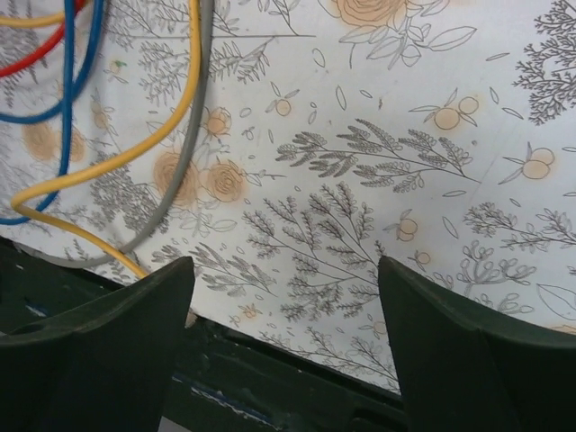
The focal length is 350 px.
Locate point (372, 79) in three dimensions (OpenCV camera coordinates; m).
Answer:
(0.044, -0.073, 0.184)

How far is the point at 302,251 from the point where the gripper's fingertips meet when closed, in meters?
0.08

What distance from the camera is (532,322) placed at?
0.19m

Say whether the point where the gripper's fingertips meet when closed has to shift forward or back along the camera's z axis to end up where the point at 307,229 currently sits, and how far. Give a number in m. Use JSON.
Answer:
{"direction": "forward", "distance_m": 0.074}

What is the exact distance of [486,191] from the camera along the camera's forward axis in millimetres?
178

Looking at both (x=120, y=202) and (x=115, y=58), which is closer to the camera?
(x=115, y=58)

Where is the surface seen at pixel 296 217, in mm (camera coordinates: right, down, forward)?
(5, -2, 224)

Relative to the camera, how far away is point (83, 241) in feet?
1.03

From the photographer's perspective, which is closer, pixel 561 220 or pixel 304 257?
pixel 561 220

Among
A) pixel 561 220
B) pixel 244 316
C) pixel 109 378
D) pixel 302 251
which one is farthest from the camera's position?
pixel 244 316

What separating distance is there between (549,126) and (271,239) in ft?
0.53

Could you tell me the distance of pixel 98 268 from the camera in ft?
1.04

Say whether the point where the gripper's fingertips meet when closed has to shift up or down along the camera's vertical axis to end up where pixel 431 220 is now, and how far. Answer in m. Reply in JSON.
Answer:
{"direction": "up", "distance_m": 0.019}

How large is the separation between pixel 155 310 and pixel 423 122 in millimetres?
153

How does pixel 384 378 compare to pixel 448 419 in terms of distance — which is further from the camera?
pixel 384 378

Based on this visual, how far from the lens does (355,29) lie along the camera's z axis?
7.10 inches

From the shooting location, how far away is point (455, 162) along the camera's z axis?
18.0 centimetres

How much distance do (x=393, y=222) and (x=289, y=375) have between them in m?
0.14

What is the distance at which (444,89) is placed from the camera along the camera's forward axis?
17.3 centimetres

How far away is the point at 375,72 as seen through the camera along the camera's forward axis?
0.599ft

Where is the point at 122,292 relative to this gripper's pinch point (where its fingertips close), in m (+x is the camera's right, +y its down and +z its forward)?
(-0.047, 0.002, -0.047)

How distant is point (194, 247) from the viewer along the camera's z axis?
264mm

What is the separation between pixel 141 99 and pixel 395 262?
20.7cm

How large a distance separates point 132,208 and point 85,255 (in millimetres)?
84

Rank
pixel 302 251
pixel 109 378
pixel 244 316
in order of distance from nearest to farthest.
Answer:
pixel 109 378, pixel 302 251, pixel 244 316

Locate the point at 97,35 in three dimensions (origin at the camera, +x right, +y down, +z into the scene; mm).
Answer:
(-132, -128, 242)

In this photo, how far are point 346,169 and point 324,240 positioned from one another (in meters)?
0.05
